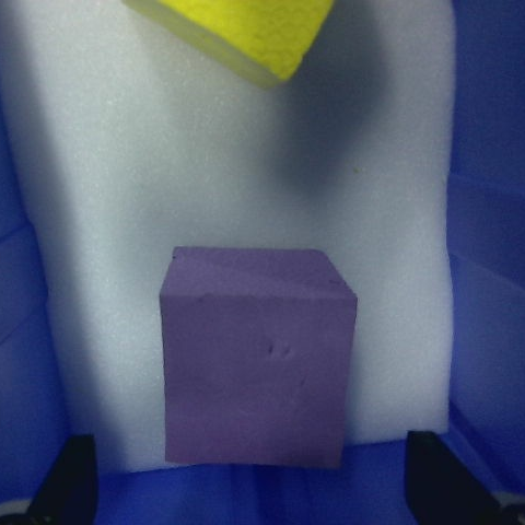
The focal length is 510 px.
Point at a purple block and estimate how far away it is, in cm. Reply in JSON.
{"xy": [259, 322], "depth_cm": 15.2}
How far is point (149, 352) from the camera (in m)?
0.216
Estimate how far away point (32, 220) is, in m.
0.203
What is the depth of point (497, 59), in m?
0.164
